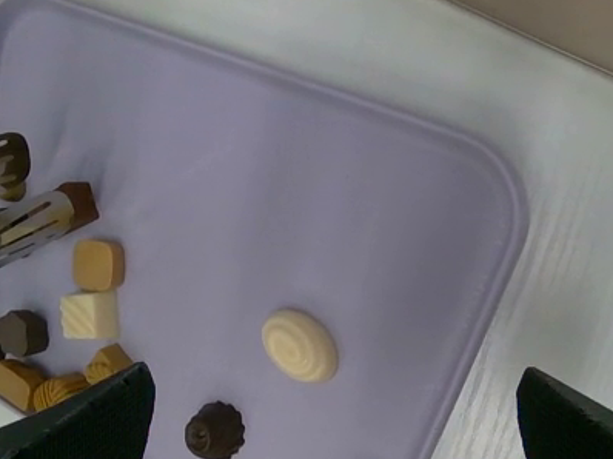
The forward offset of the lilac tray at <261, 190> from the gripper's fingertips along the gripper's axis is 138 mm.
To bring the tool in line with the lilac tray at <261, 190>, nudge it left.
